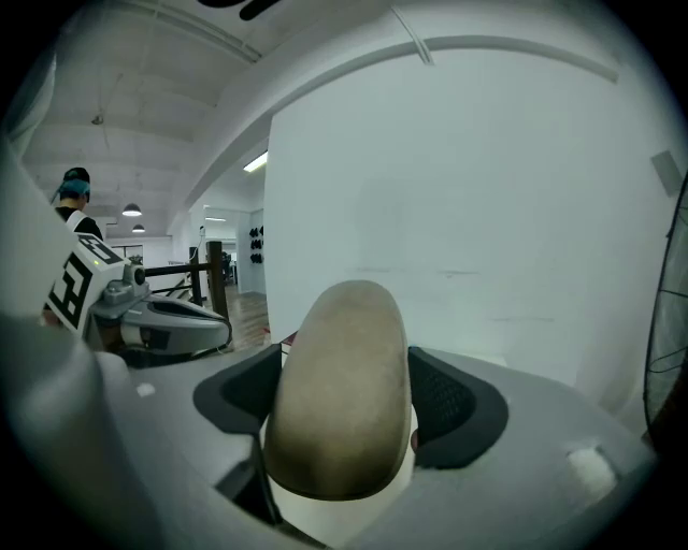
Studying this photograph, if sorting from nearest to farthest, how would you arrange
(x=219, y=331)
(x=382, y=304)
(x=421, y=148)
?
(x=382, y=304) < (x=219, y=331) < (x=421, y=148)

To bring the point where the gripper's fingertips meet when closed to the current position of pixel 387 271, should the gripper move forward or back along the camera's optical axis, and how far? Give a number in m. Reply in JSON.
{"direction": "forward", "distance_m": 0.464}

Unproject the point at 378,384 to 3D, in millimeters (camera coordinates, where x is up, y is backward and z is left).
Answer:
(-50, -63, -15)

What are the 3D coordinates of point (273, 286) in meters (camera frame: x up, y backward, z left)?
(-0.089, -0.897, 0.410)

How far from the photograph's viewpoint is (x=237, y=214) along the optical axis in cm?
389.0

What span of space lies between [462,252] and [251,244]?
4.807 meters

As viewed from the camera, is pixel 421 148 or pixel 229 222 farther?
pixel 229 222

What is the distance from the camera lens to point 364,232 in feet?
1.961

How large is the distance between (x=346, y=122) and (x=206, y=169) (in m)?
1.848

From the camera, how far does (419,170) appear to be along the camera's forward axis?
471 millimetres

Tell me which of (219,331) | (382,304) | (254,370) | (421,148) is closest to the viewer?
(254,370)

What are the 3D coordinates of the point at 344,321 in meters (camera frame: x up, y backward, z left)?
(-0.028, -0.088, 0.000)

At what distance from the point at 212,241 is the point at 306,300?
154.5cm

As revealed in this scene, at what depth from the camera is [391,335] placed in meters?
0.083

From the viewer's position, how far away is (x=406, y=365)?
7.6 cm

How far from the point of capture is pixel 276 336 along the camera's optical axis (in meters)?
0.940

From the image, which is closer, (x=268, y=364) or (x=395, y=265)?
(x=268, y=364)

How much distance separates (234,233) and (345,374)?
5089 mm

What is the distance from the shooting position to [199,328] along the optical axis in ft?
0.369

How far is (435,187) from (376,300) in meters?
0.536

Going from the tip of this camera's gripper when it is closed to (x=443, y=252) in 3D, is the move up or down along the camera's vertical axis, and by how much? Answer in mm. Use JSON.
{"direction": "up", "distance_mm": 110}

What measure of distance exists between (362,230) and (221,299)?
1872mm

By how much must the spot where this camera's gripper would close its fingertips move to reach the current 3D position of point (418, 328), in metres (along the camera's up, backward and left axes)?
(-0.149, -0.421, -0.269)

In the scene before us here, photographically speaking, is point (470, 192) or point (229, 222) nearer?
point (470, 192)

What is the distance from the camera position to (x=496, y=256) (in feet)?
1.270

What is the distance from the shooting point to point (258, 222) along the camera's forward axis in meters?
3.858

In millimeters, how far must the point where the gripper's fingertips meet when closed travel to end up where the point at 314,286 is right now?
649
